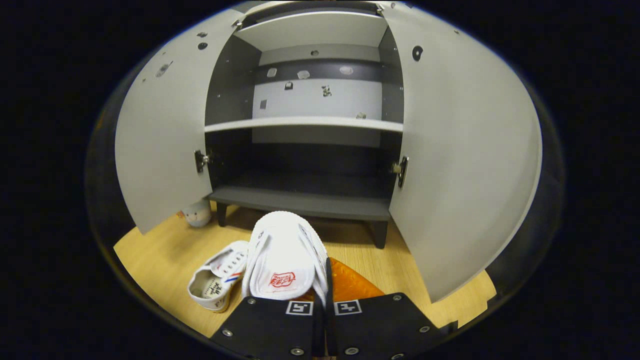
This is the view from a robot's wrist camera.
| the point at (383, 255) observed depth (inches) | 13.3 |
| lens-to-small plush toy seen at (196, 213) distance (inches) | 13.8 |
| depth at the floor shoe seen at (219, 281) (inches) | 7.4 |
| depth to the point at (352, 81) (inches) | 18.0 |
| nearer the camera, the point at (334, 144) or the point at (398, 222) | point at (398, 222) |
